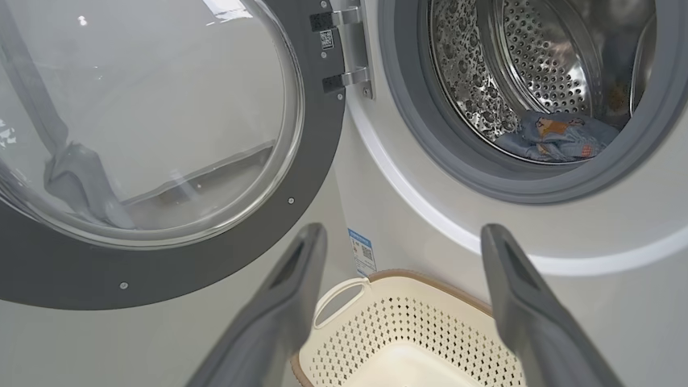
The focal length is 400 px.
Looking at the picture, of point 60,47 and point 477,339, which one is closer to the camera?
point 60,47

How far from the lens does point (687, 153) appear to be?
10.47 inches

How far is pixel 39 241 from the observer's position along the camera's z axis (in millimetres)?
357

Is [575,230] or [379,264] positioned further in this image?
[379,264]

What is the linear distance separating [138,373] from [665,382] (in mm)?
732

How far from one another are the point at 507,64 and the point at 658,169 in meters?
0.419

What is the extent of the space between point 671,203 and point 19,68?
0.508m

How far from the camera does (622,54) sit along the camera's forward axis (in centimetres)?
56.5

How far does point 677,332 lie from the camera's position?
12.31 inches

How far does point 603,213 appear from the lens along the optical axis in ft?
1.112

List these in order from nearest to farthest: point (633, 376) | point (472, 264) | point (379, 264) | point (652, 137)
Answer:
point (652, 137)
point (633, 376)
point (472, 264)
point (379, 264)

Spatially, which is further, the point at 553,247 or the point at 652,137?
the point at 553,247

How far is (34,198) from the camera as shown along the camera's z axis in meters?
0.343

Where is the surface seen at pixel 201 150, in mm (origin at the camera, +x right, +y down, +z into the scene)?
(-138, -42, 407)

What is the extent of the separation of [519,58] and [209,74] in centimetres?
50.3

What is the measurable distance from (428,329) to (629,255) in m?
0.318

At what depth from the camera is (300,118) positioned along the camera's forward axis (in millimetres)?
448

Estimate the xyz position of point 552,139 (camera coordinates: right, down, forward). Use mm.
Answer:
(257, -66, 469)

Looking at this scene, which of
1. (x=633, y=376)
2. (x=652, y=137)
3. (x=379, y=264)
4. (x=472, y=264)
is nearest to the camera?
(x=652, y=137)

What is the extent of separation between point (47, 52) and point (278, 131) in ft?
0.671

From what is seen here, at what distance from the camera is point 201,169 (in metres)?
0.411

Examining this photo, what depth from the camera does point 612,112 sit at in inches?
23.46

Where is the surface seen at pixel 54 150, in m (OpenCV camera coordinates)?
(-0.231, -0.034, 0.340)
